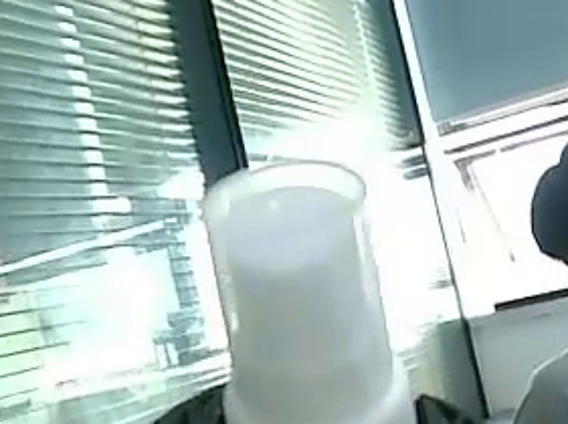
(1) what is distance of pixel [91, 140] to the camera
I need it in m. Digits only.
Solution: 1.164
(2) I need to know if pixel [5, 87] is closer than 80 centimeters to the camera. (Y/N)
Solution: N
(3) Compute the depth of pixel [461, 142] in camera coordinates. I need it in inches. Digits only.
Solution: 85.1
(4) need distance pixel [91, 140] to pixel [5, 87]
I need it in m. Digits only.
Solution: 0.131
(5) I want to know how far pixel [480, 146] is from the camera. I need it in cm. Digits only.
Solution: 215.7
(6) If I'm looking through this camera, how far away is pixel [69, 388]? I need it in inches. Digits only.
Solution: 41.8
